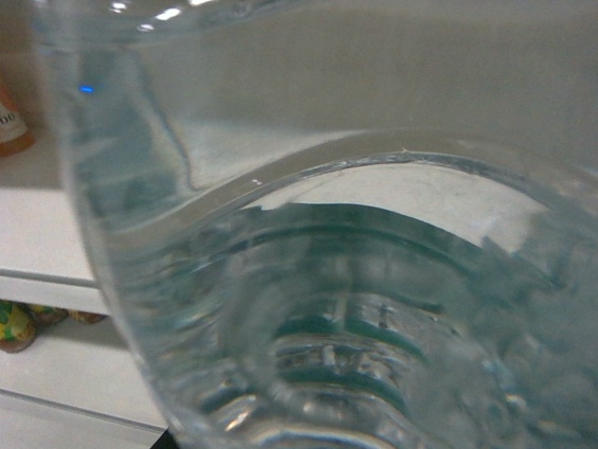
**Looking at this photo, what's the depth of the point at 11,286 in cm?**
It's roughly 42.3 cm from the lens.

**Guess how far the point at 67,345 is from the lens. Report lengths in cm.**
The depth is 70.8 cm.

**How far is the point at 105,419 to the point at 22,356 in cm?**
The distance is about 22.7 cm.

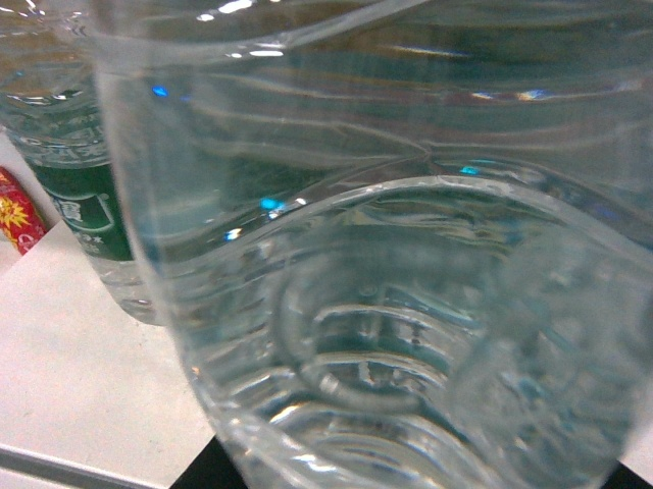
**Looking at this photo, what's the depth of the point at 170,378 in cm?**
It's roughly 22.6 cm from the lens.

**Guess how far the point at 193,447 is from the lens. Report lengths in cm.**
The depth is 19.9 cm.

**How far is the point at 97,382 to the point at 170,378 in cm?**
The distance is about 4.1 cm.

